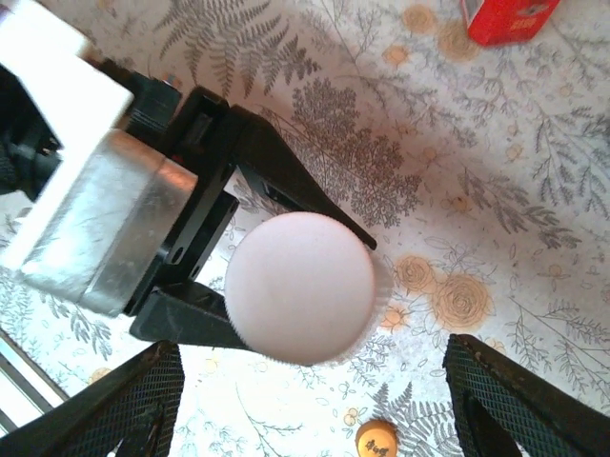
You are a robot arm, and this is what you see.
| claw tip to the orange-red cap seen at (378, 440) distance (inches) | 8.5 |
| gripper move toward the white cap seen at (301, 286) (inches) | 0.1 to the left / 0.7 up / 0.2 forward |
